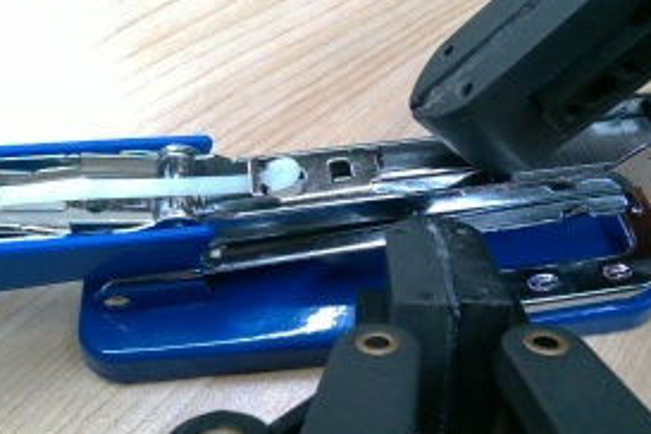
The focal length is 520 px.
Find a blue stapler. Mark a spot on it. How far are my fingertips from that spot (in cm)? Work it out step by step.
Where the fingertips would meet: pixel (423, 264), depth ≈ 11.2 cm
Blue stapler: pixel (220, 249), depth ≈ 10.1 cm
Forward = object depth - fingertip depth = 10.1 - 11.2 = -1.1 cm
Right of the fingertips ≈ -4.0 cm
Down from the fingertips ≈ -0.3 cm
Total distance = √(forward² + right² + down²) = √((-1.1)² + (-4.0)² + (-0.3)²) = 4.2 cm
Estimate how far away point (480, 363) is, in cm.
6.3
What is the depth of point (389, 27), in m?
0.19
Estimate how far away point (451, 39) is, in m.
0.10
